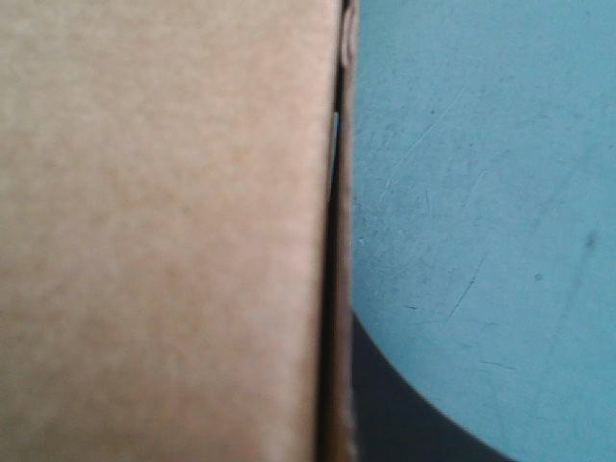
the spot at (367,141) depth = 30 cm
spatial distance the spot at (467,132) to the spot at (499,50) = 6 cm
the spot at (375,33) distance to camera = 31 cm
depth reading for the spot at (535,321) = 27 cm
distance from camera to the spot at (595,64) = 29 cm
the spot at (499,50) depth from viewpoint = 30 cm
